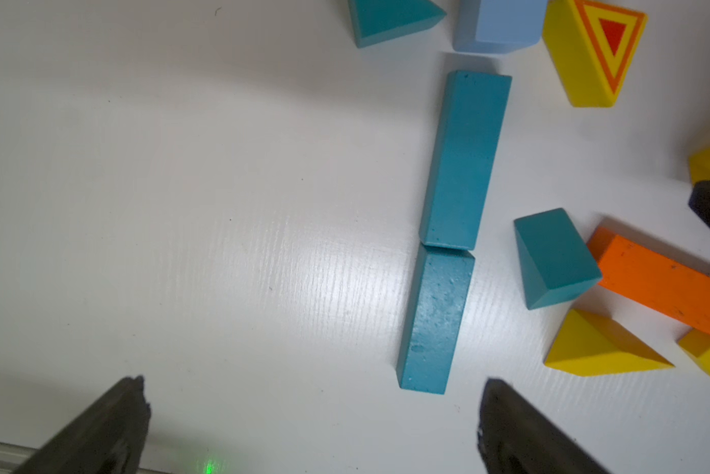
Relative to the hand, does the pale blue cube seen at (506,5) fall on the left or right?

Right

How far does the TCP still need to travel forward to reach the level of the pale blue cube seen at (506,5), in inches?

4.4 inches

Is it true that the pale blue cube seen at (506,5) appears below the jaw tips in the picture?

No

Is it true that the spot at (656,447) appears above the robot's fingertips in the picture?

No

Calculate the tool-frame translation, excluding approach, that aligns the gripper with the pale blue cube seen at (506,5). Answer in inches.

Right: 3.4 inches, then up: 3.7 inches

